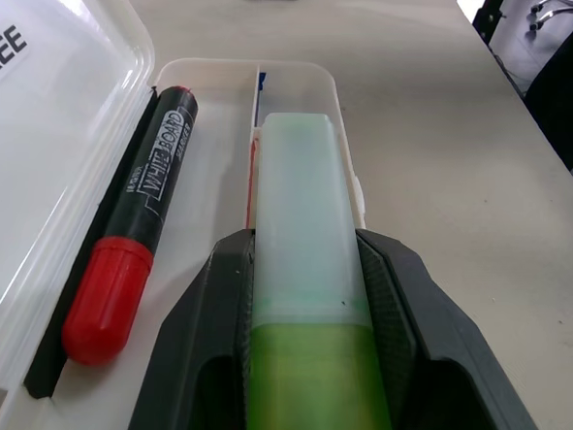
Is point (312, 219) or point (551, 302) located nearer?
point (312, 219)

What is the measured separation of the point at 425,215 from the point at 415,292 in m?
0.096

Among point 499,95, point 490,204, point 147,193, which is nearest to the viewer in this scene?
point 147,193

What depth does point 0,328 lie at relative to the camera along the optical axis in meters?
0.083

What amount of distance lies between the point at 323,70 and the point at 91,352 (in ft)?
0.516

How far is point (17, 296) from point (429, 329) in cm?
9.2

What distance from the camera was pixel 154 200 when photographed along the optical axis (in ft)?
0.413

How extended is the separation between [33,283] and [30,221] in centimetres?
1.7

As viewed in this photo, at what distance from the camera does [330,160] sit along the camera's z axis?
0.369ft

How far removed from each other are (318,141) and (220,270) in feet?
0.196

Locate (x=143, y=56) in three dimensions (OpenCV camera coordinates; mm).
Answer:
(-67, -74, 176)

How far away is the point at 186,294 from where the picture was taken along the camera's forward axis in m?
0.071

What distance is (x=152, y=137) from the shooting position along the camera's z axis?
14.3 centimetres

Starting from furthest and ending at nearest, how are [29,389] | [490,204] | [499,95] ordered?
[499,95] → [490,204] → [29,389]

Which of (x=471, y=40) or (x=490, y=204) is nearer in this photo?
(x=490, y=204)

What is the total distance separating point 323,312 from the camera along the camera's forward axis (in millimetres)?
78

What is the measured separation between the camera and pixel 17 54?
111 millimetres

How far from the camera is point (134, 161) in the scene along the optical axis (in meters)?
0.135

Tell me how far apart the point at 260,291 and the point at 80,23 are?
0.130m

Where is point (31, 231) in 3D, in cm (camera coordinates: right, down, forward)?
(-6.8, 0.4, 9.9)

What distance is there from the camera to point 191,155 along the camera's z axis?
0.167 metres

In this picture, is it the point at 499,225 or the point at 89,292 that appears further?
the point at 499,225

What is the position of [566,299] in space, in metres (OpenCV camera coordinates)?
(0.099, 0.030, 0.135)
